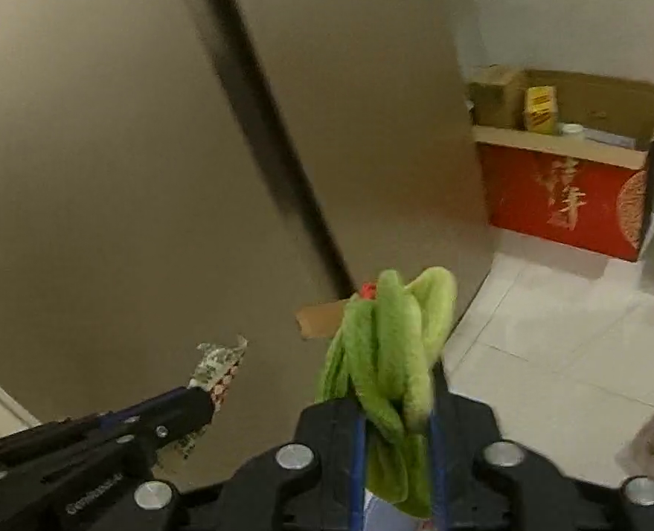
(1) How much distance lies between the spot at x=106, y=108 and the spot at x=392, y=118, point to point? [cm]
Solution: Just about 44.6 cm.
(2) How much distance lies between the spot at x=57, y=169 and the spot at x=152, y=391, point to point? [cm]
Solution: Just about 28.0 cm.
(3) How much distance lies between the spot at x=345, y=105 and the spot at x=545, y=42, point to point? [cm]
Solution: Just about 72.2 cm.
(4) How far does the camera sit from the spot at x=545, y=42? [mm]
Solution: Somewhere near 968 mm.
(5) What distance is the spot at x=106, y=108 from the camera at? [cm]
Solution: Estimated at 38.7 cm.
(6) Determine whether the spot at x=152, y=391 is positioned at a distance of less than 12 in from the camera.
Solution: No.
